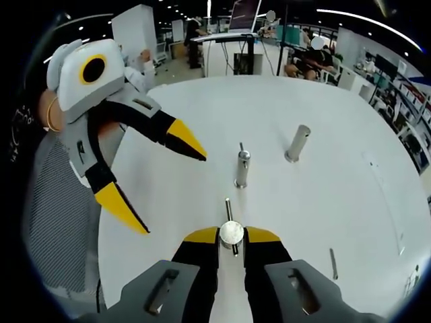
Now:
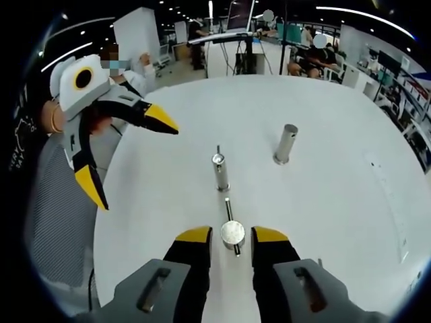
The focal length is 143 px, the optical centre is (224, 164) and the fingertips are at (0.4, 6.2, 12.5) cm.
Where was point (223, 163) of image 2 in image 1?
[249, 159]
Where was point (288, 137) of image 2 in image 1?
[301, 137]
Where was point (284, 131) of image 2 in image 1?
[298, 131]
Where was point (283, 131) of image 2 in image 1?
[297, 131]
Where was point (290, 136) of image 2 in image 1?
[304, 136]
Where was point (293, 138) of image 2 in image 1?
[306, 138]
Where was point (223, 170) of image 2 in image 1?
[248, 167]
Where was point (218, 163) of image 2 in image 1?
[245, 159]
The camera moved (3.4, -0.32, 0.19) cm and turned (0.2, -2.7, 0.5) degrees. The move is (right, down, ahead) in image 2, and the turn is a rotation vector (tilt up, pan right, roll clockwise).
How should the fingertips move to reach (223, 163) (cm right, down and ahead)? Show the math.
In image 1: (249, 159)
Lens distortion: small
Corrected for the turn = (249, 159) rotated by (-0.2, 2.7, -0.5) degrees = (256, 159)
Shift in x = 256 - 223 = 33 px
Pixels from centre = 256 - 224 = 32 px
Depth = (focal length * move right - pixels from centre * move ahead) / shift = (143 * 3.4 - 32 * 0.19) / 33 = (486.2 - 6.08) / 33 = 480.12 / 33 = 14.5 cm
Right of the camera = (x - centre x) * depth / focal length = (223 - 224) * 14.5 / 143 = -0.1 cm
Down from the camera = (y - centre y) * depth / focal length = (163 - 164) * 14.5 / 143 = -0.1 cm
From the fingertips = (right, down, depth) - fingertips = (-0.1, -0.1, 14.5) - (0.4, 6.2, 12.5) = (-0.5, -6.3, 2.0) cm
Would the fingertips close on that exact spot? no
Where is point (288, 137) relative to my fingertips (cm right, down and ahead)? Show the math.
In image 1: (301, 137)
Lens distortion: too large to triangulate
Depth ~ 17.3 cm
Right of the camera ~ 8.4 cm
Down from the camera ~ -3.6 cm
From the fingertips = (right, down, depth) - fingertips = (8.4, -3.6, 17.3) - (0.4, 6.2, 12.5) = (8.0, -9.8, 4.8) cm
Would the fingertips close on that exact spot? no
